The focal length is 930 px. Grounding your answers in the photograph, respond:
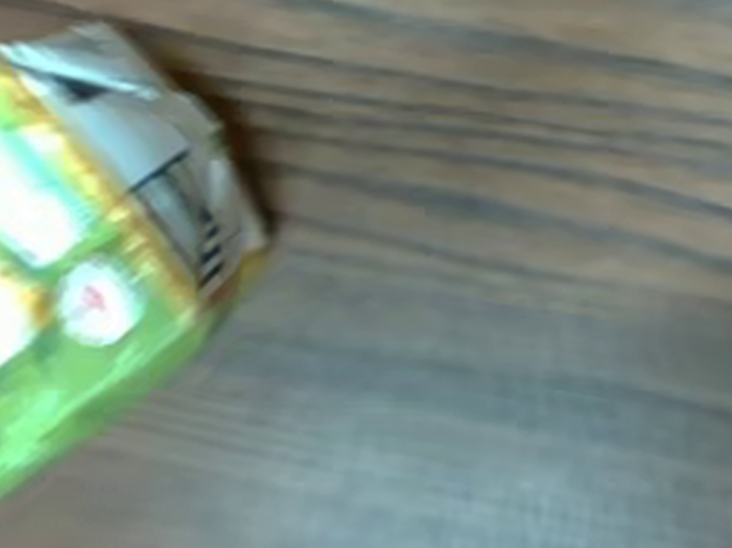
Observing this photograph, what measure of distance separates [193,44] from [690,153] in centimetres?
9.2

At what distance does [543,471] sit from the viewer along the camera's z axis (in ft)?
0.62

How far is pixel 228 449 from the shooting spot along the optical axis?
20.3 centimetres

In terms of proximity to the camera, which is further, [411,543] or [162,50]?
[411,543]

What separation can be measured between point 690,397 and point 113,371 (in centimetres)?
10.7

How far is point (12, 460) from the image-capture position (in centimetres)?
17.1

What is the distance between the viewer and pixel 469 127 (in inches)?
6.62

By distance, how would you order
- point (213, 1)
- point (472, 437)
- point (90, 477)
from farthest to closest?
1. point (90, 477)
2. point (472, 437)
3. point (213, 1)

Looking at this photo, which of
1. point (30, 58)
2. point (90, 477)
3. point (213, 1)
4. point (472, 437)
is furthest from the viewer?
point (90, 477)

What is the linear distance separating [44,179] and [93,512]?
0.320 feet

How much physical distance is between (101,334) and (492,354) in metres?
0.07

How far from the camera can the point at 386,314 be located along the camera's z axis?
0.18 metres

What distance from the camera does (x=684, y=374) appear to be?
0.577 feet

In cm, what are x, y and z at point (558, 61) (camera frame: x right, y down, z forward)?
(3.4, -3.7, 16.1)

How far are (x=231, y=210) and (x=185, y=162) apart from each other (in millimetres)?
14

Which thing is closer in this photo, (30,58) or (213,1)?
(30,58)

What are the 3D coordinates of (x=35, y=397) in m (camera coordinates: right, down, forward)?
(-0.056, 0.021, 0.164)

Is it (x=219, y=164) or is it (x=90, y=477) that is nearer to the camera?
(x=219, y=164)

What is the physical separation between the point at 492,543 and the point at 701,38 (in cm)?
11.1

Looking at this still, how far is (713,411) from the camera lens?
17.7cm

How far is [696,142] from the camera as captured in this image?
161 mm

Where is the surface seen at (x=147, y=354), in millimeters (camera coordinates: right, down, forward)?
(-36, 13, 157)

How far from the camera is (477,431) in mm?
189
